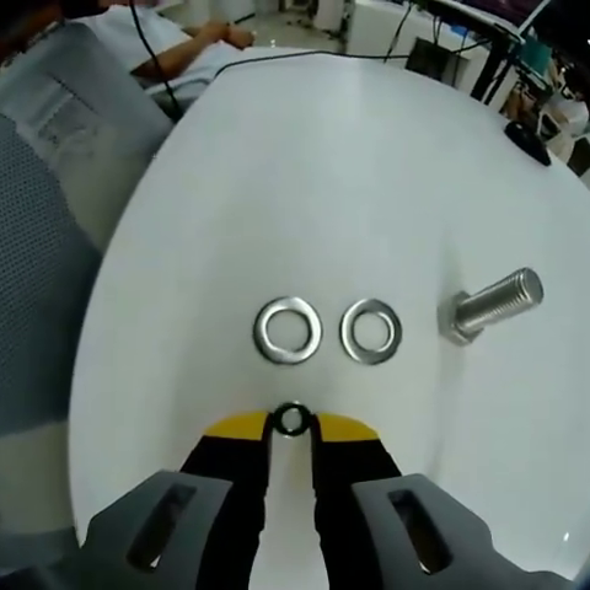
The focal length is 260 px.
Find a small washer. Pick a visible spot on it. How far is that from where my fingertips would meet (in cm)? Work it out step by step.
Where the fingertips would meet: pixel (289, 419), depth ≈ 12.5 cm
Small washer: pixel (366, 306), depth ≈ 13.6 cm
Ahead = object depth - fingertip depth = 13.6 - 12.5 = 1.1 cm
Right of the fingertips ≈ 4.2 cm
Down from the fingertips ≈ -5.8 cm
Total distance = √(ahead² + right² + down²) = √(1.1² + 4.2² + (-5.8)²) = 7.2 cm
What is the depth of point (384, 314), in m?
0.135
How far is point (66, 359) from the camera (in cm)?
13.2
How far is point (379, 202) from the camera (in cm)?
15.8
